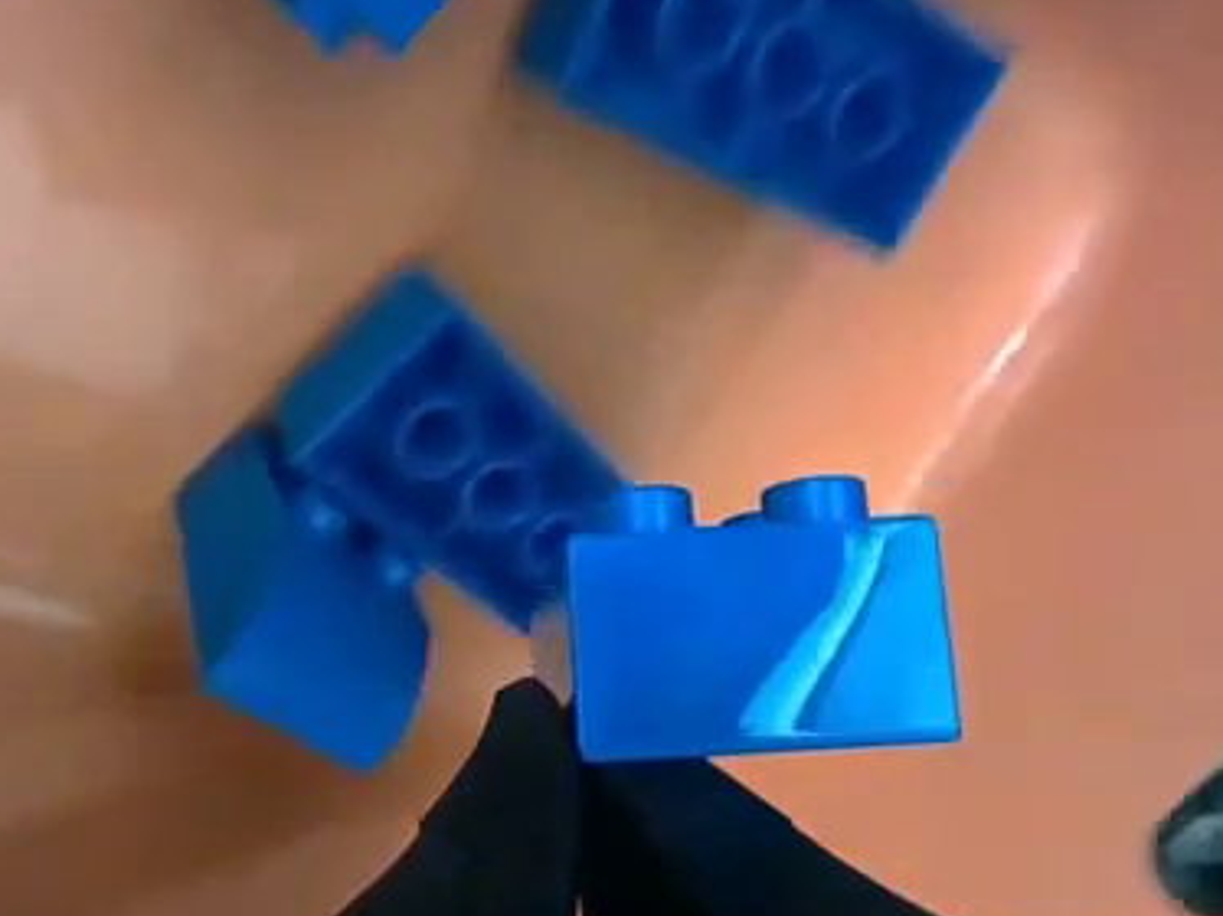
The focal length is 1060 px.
Give the depth of the blue block seen at 760,642 relative to the camera.
A. 69cm
B. 9cm
C. 18cm
D. 35cm
B.
will need to grip the blue block seen at 760,642, how wide is it
A. 1cm
B. 4cm
C. 7cm
D. 2cm
D.
What is the maximum extent of the blue block seen at 760,642?
A. 3cm
B. 5cm
A.
